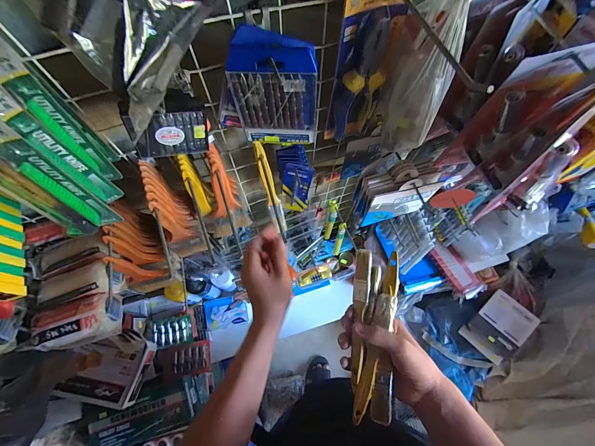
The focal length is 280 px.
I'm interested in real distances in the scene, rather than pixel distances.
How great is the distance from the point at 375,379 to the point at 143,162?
0.44 m

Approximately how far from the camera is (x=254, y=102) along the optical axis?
13.94 inches

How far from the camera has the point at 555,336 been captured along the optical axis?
1.03m

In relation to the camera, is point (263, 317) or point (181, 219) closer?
point (263, 317)

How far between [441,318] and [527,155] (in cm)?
94.0

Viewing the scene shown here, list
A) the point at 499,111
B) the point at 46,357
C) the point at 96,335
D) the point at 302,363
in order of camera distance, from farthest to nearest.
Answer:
1. the point at 302,363
2. the point at 46,357
3. the point at 96,335
4. the point at 499,111

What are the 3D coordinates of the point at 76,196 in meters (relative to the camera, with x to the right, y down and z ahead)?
(-0.238, -0.029, 0.306)

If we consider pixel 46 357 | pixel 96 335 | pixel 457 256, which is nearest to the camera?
pixel 96 335

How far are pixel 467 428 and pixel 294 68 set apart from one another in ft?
1.45

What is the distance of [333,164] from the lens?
0.62 meters

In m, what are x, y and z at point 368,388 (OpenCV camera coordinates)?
(0.089, 0.209, 0.358)

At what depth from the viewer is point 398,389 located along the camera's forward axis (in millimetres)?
350

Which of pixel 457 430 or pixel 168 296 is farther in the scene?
pixel 168 296

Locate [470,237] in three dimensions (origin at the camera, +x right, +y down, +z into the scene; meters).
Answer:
(0.595, 0.051, 0.977)

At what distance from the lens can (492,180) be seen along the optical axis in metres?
0.43

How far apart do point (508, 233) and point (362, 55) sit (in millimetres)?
853

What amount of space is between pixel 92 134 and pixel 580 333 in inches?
58.22

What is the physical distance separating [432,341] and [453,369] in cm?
11.2

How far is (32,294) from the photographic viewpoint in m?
0.45

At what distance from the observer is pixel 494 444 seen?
31.0cm

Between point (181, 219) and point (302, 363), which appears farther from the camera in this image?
point (302, 363)

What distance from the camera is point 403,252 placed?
37.57 inches

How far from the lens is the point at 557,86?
34.9cm
